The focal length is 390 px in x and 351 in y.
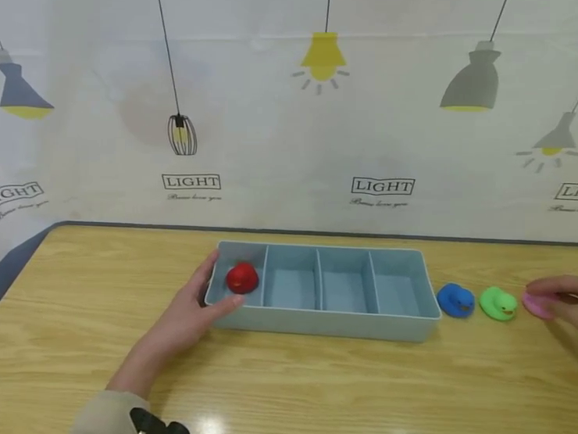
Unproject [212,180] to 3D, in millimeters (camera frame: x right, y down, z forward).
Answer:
(-120, -64, 602)

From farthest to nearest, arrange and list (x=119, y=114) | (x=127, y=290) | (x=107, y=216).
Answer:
1. (x=107, y=216)
2. (x=127, y=290)
3. (x=119, y=114)

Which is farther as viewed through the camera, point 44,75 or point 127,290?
point 127,290

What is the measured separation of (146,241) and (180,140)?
0.755ft

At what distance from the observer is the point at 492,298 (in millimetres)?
556

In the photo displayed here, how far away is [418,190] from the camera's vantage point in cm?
61.0

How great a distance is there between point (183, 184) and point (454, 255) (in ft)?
1.493

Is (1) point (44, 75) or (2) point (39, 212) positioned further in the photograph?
(2) point (39, 212)

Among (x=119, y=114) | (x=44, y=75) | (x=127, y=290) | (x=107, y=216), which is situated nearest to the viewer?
(x=44, y=75)

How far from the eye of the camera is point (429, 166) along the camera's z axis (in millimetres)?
581

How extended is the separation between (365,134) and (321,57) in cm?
13.5

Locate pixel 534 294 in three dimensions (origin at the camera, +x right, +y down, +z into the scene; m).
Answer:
(0.327, 0.114, 0.571)

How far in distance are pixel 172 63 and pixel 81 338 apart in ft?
1.397

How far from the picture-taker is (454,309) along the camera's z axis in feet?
1.821

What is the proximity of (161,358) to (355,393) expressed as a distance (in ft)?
0.760

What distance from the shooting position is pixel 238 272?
568 millimetres

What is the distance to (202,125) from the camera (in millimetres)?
531

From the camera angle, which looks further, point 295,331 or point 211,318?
point 295,331

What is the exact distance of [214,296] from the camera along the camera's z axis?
59.0 cm

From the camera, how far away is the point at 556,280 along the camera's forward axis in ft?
1.749

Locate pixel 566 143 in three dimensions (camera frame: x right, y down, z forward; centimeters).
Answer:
(36.5, -10.9, 55.4)

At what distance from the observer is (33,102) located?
1.558 feet

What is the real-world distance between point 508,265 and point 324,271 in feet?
0.956
